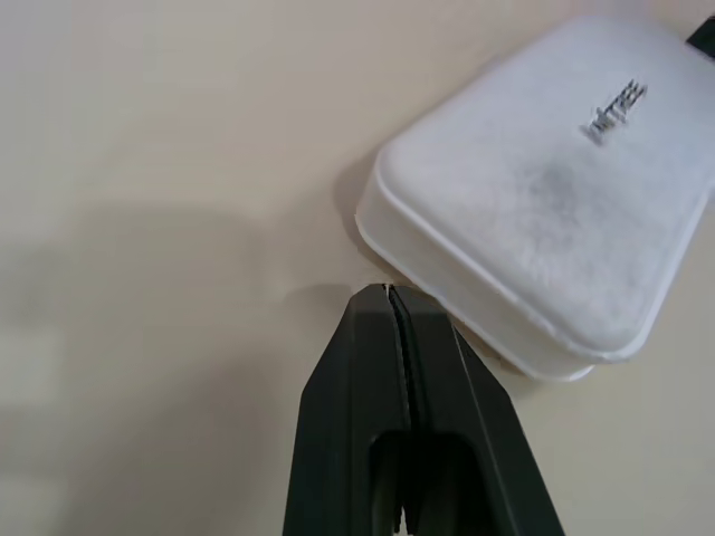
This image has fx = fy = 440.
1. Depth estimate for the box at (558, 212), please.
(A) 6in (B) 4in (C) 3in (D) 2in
B
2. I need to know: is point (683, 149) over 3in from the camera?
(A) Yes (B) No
A
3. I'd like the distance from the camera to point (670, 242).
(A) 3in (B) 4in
B
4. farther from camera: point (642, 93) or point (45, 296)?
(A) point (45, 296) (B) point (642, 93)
B
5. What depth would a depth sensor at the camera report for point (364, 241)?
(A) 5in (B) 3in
A
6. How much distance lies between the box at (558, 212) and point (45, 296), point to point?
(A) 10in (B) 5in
B
